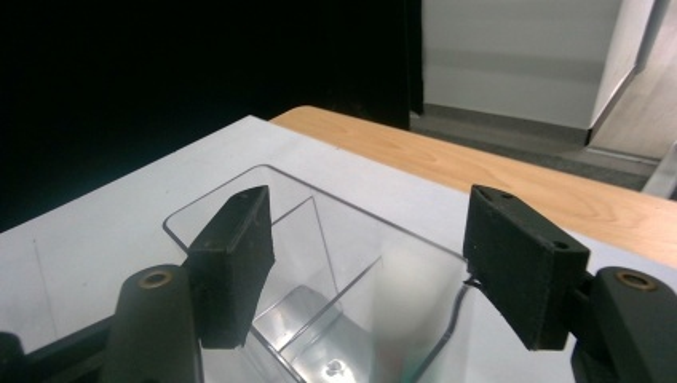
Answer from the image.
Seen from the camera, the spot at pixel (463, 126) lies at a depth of 171.8 cm.
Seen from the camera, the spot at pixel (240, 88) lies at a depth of 68.9 cm.
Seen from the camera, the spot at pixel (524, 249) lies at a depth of 7.4 cm.
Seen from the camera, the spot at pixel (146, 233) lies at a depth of 33.1 cm.
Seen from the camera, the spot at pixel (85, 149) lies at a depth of 52.7 cm.
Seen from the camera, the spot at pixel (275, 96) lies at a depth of 75.9 cm.
